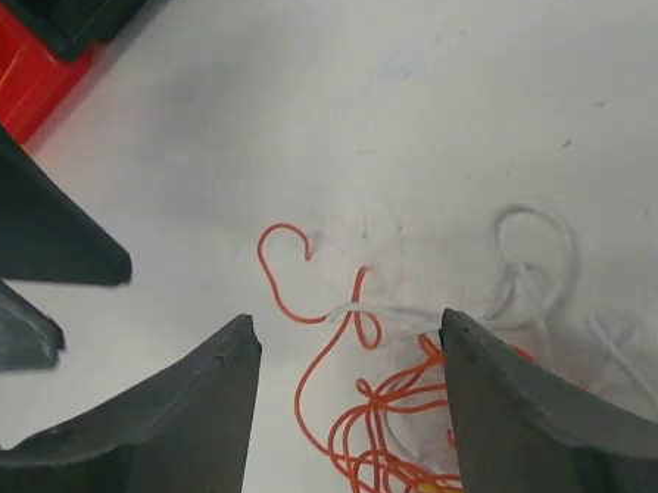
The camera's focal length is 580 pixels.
Pixel (602, 331) lies at roughly 17 cm from the camera.
The distance of pixel (68, 231) from pixel (623, 253) is about 19 cm.
By my estimate, pixel (68, 231) is 21 cm from the camera.
Between pixel (439, 358) and pixel (604, 426), the one closer to the camera is pixel (604, 426).
From the lens, pixel (364, 38) is about 26 cm away.
